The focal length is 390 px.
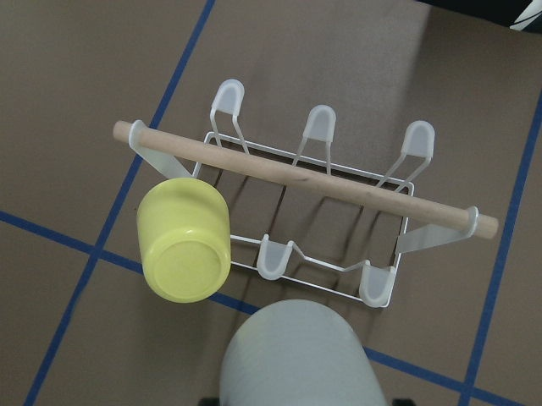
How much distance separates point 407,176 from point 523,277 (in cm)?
15.4

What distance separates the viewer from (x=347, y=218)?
0.414m

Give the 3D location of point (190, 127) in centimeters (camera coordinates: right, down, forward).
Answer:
(-9.2, -8.4, 44.2)

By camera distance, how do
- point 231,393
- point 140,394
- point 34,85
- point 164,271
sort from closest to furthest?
point 231,393, point 164,271, point 140,394, point 34,85

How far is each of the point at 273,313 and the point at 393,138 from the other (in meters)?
0.315

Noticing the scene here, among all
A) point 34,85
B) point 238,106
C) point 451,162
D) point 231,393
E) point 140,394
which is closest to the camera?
point 231,393

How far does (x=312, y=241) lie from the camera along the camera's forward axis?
41.0 cm

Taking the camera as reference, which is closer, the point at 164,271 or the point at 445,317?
the point at 164,271

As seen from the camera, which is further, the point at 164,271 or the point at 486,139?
the point at 486,139

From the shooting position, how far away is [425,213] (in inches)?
9.39

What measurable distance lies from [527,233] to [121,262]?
0.425 metres

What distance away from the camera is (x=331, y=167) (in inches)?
16.65

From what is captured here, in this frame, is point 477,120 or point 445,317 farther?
point 477,120

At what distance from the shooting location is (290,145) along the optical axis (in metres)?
0.433

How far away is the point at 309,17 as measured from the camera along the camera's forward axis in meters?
0.464

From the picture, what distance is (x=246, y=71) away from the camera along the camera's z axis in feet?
1.488

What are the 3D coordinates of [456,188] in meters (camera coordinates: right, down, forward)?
(0.197, -0.014, 0.417)

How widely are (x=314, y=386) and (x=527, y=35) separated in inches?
19.53

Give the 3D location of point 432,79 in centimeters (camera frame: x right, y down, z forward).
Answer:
(18.1, -13.8, 44.3)

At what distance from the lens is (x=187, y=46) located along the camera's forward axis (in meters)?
0.463

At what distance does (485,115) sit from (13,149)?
53.2 cm

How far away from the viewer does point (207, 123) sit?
0.442m

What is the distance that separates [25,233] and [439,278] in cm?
44.2
